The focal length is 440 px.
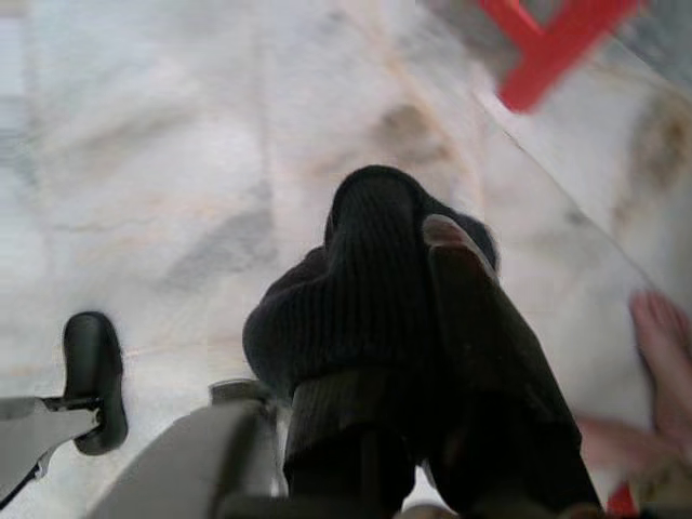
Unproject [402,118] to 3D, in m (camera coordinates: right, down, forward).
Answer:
(0.088, -0.207, 0.662)

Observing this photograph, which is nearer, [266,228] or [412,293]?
[412,293]

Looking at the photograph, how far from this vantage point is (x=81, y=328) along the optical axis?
58.7 centimetres

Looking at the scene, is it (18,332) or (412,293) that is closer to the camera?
(412,293)

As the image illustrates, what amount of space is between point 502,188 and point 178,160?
485 mm

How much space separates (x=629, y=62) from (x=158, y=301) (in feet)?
2.716

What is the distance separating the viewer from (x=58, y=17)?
2.046ft

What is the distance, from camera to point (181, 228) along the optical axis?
2.054 feet

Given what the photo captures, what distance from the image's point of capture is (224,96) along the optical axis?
2.097ft

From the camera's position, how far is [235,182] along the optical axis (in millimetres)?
636

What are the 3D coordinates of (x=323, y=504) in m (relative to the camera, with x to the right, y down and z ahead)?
(-0.004, 0.043, 0.075)

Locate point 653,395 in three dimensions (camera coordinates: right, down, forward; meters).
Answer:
(0.499, 0.227, 0.701)

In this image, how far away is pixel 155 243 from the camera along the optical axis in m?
0.622

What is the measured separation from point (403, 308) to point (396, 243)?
13 millimetres

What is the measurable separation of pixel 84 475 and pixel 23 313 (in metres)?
0.240

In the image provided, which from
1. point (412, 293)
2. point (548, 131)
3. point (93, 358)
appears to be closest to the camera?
point (412, 293)

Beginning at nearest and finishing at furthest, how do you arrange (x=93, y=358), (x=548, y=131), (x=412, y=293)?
(x=412, y=293) → (x=93, y=358) → (x=548, y=131)

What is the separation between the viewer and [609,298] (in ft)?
2.264

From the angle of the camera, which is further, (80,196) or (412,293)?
(80,196)

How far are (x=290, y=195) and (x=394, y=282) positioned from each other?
590 millimetres

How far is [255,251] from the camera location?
634 millimetres

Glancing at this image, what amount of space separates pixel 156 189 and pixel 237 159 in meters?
0.123

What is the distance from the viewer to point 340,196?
0.095 metres
